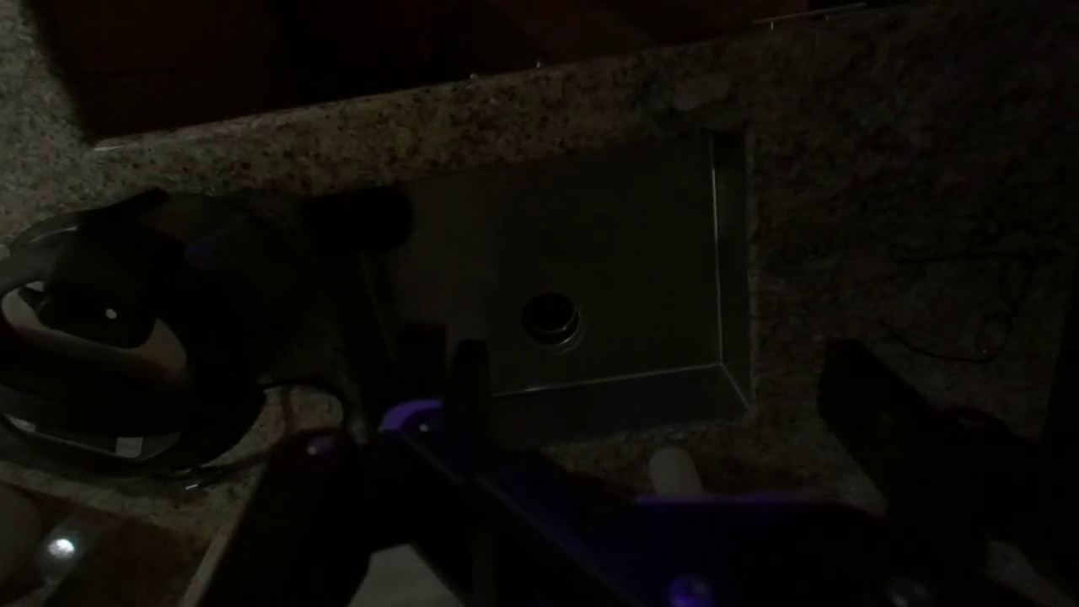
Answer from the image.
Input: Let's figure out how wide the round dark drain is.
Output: ~0.084 m
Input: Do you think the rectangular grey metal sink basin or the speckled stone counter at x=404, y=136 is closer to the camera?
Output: the speckled stone counter
